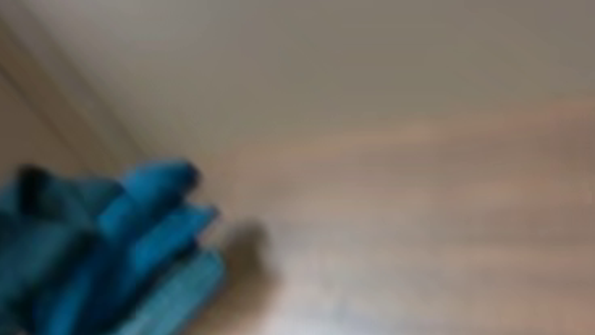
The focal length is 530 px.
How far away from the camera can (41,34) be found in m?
0.995

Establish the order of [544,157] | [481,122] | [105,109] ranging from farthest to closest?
[105,109]
[481,122]
[544,157]

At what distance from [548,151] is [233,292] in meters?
0.398

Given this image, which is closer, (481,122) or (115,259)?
(115,259)

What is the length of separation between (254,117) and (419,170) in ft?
1.121

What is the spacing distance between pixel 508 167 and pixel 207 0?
1.530 ft

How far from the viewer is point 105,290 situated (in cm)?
56.7

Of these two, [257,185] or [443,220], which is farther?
[257,185]

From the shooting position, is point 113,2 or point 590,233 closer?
point 590,233

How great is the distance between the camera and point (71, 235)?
558mm

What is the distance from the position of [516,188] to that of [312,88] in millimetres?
349

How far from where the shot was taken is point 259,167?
87.2 cm

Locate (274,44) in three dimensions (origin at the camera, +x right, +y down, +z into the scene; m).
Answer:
(-0.031, -0.172, 0.754)

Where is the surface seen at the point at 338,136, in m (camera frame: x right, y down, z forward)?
(0.065, -0.047, 0.815)

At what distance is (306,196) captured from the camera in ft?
2.379

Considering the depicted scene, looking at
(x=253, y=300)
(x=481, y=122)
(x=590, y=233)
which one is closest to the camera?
(x=590, y=233)

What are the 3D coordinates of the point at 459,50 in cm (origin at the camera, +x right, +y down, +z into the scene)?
(19.5, -13.9, 62.2)

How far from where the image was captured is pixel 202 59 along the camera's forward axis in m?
0.842

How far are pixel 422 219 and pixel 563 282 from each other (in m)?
0.176

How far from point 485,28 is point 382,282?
30.9cm

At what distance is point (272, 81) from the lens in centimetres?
80.8

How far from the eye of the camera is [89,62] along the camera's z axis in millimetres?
991

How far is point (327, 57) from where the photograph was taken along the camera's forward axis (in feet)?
2.380
